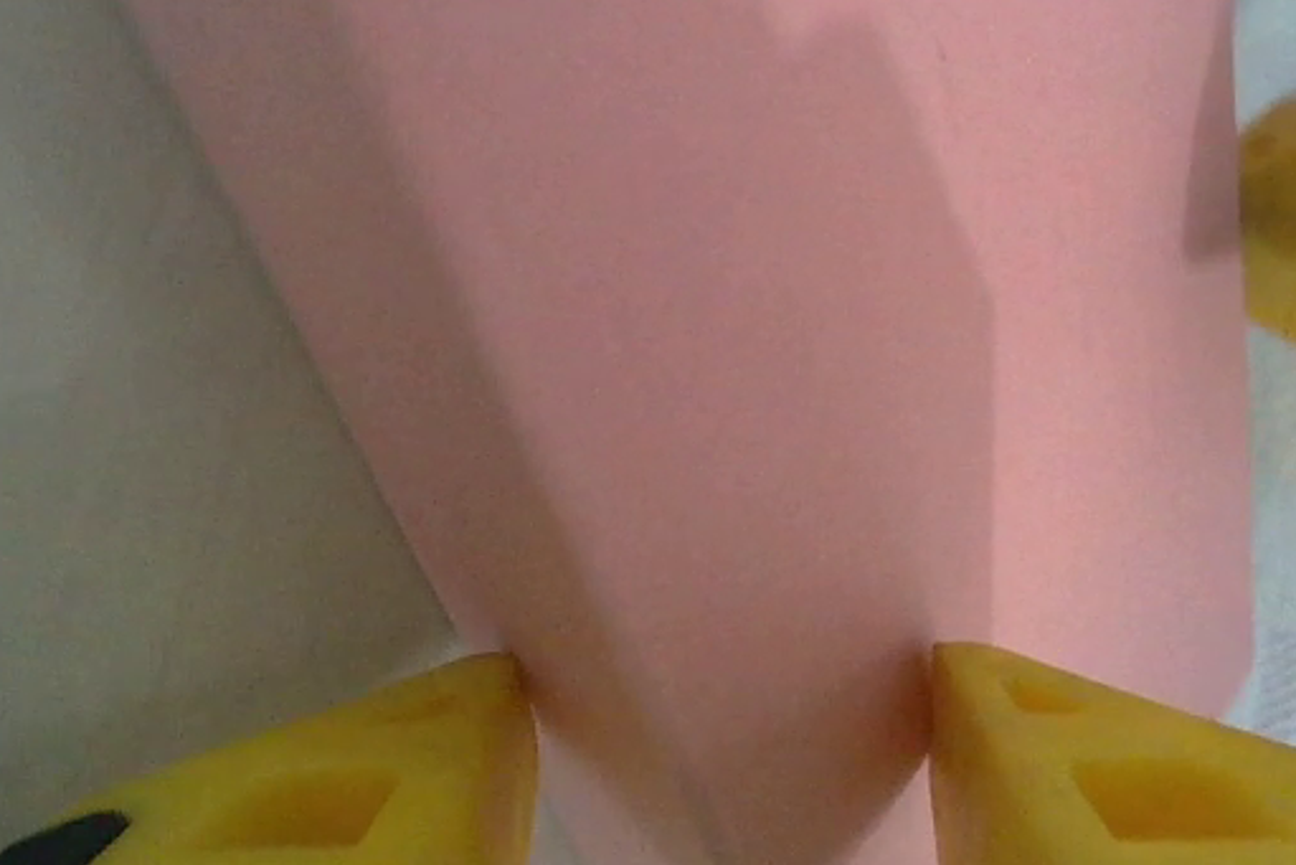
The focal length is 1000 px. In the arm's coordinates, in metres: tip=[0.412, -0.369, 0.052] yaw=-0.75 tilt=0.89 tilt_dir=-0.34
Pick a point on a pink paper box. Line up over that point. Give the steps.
Pink paper box: at (724, 163)
Where the gripper would land: (727, 707)
Error right in the picture ~ -0.011 m
Error up in the picture ~ 0.050 m
Picture right, in the arm's axes = (cos(yaw), sin(yaw)) = (cos(-0.75), sin(-0.75)) = (0.732, -0.682)
Picture up, in the arm's axes = (-sin(yaw), cos(yaw)) = (0.682, 0.732)
Move = error right * picture right + error up * picture up = -0.011 * (0.732, -0.682) + 0.050 * (0.682, 0.732) = (0.026, 0.044) m
Goal = tip + move = (0.412, -0.369) + (0.026, 0.044) = (0.438, -0.325) m
Distance to move = sqrt(0.026**2 + 0.044**2) = 0.051 m
Already lined up (within 0.02 m)? 0.051 >= 0.02, so no
